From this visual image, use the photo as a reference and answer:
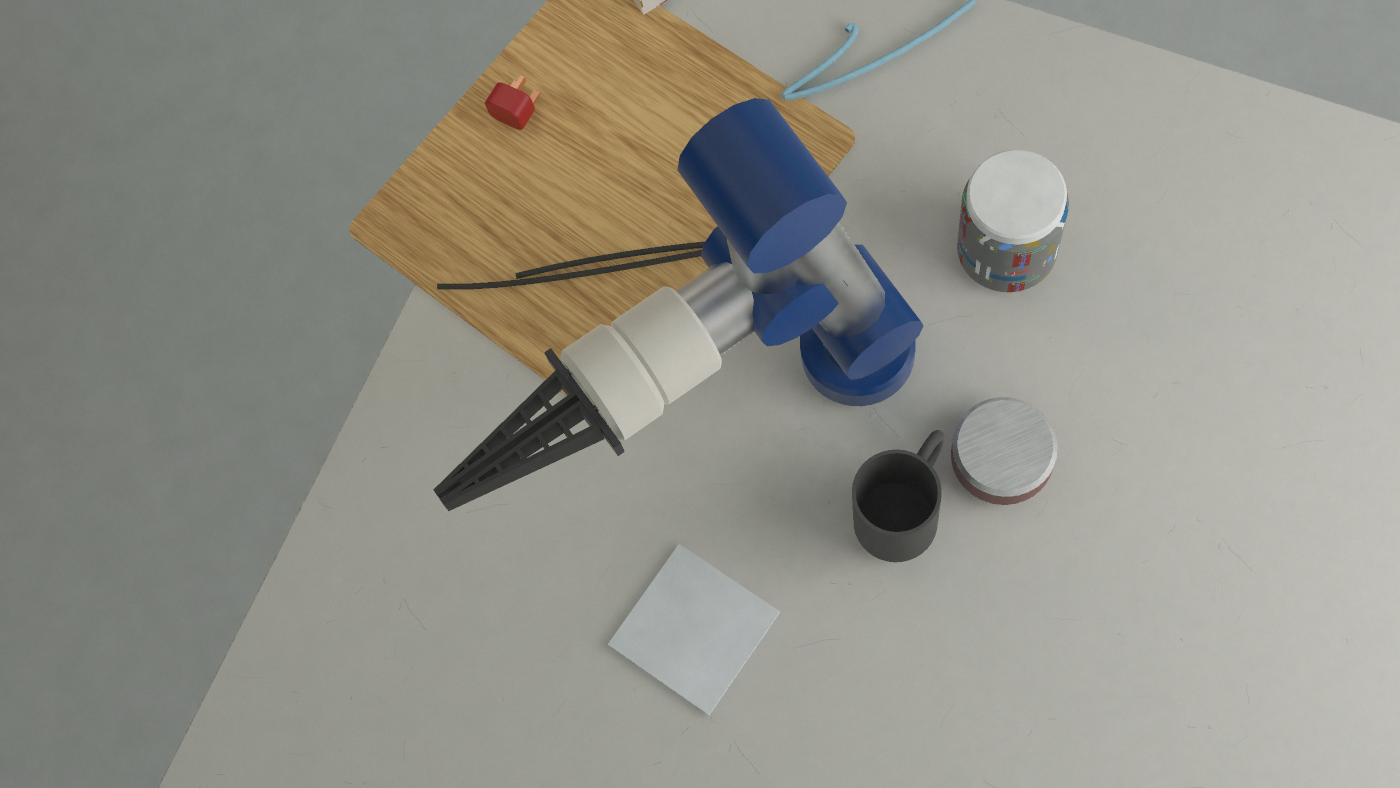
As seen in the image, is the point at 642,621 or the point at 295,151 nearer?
the point at 642,621

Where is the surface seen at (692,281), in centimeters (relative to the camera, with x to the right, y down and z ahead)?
(-0.5, -8.0, 120.3)

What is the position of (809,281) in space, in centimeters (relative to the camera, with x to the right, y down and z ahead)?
(7.6, -7.8, 116.6)

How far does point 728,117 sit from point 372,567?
0.589 m

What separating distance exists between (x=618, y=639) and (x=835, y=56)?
56.3 centimetres

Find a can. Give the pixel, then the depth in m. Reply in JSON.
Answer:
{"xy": [1004, 450], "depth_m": 1.374}

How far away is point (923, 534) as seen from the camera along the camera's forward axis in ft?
4.350

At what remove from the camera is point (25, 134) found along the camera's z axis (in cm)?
269.4

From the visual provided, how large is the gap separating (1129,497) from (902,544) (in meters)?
0.204

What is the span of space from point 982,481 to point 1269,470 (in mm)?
238

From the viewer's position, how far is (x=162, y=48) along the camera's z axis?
272.1 centimetres

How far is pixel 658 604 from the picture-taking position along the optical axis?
139.2 cm

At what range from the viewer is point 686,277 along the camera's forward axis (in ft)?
4.874

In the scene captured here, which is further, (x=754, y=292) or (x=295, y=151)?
(x=295, y=151)

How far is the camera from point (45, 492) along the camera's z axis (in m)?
2.492

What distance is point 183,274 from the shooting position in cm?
258.5

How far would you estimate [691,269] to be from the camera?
1.488 meters

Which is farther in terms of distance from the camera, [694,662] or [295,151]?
[295,151]
